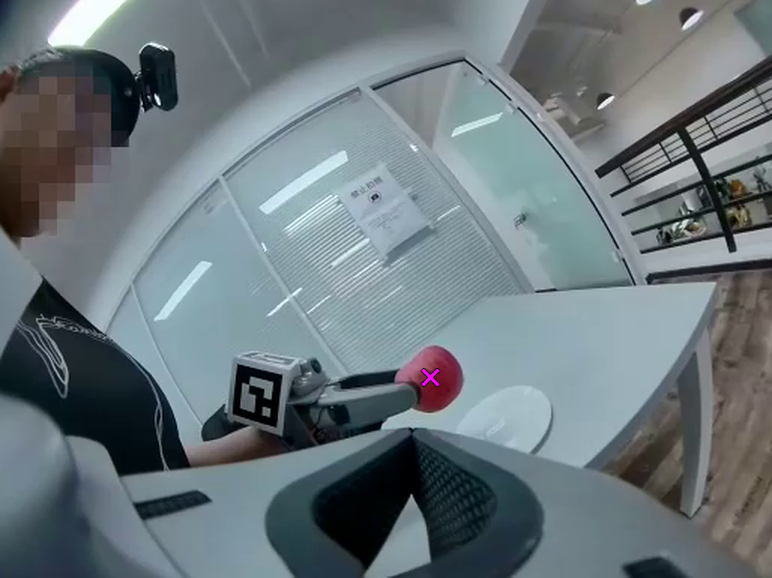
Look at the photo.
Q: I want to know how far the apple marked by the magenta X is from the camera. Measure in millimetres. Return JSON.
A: {"estimate_mm": 224}
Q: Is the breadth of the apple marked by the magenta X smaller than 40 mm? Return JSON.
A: {"estimate": false}
